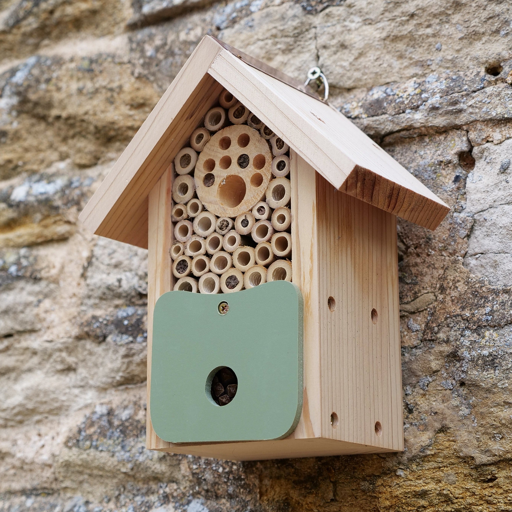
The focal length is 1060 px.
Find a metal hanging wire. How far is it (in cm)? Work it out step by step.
Position in the image: (318, 80)
Opposite edges: (311, 68), (328, 97)
Size in the image = √((328 − 311)² + (97 − 68)²) = 34 px
Actual size ≈ 2.2 cm
Distance from the camera = focal length × actual size / size in the image = 1060 × 2.2 / 34 = 68.6 cm
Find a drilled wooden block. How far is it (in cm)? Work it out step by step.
Position in the image: (233, 170)
Opposite edges: (217, 214), (249, 126)
Size in the image = √((249 − 217)² + (214 − 126)²) = 94 px
Actual size ≈ 5.4 cm
Distance from the camera = focal length × actual size / size in the image = 1060 × 5.4 / 94 = 60.9 cm
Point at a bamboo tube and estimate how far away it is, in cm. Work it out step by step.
Position in the image: (278, 192)
Opposite edges: (274, 208), (283, 177)
Size in the image = √((283 − 274)² + (208 − 177)²) = 32 px
Actual size ≈ 1.8 cm
Distance from the camera = focal length × actual size / size in the image = 1060 × 1.8 / 32 = 59.6 cm
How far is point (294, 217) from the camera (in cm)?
57.2
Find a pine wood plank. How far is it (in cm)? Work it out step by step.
Position in the image: (306, 287)
Opposite edges: (292, 149), (312, 436)
Size in the image = √((312 − 292)² + (436 − 149)²) = 288 px
Actual size ≈ 15.3 cm
Distance from the camera = focal length × actual size / size in the image = 1060 × 15.3 / 288 = 56.3 cm
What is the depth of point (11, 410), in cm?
77.3
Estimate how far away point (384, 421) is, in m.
0.596
